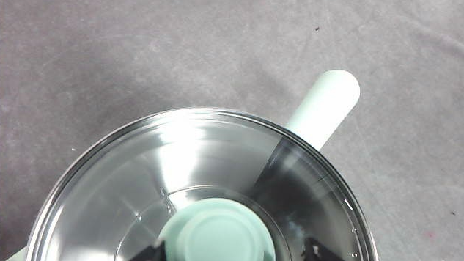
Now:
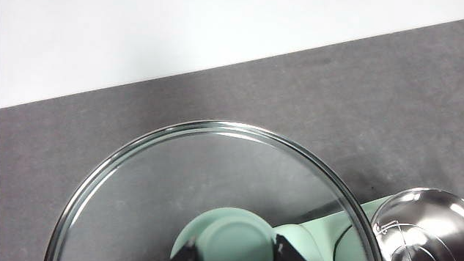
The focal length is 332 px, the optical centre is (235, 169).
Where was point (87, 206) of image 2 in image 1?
moved
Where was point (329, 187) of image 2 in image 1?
moved
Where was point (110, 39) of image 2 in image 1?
out of view
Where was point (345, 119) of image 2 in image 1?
[107, 41]
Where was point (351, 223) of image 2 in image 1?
moved
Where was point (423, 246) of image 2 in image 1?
hidden
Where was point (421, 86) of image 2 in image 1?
out of view
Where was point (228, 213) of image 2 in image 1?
moved
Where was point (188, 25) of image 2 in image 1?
out of view
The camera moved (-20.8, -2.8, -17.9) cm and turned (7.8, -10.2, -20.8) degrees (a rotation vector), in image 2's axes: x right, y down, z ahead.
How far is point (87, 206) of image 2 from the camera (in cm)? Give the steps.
Same point in image 1: it moved, so can't triangulate
Estimated depth ≈ 15.8 cm
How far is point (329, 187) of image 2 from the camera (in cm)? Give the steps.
Same point in image 1: it moved, so can't triangulate
Estimated depth ≈ 17.4 cm
